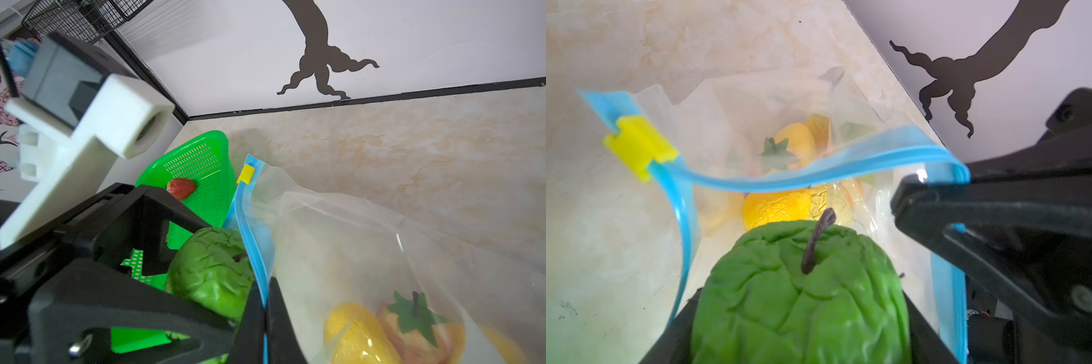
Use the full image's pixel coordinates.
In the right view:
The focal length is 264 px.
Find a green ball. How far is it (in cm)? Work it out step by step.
Position in the image: (800, 308)
Endpoints: (696, 310), (908, 310)
Apparent size = 908 - 696 = 212 px
Physical size ≈ 5.5 cm
Depth = focal length · physical size / apparent size = 264 · 5.5 / 212 = 6.8 cm
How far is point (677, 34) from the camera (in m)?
0.32
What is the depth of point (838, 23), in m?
0.48
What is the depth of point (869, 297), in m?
0.07
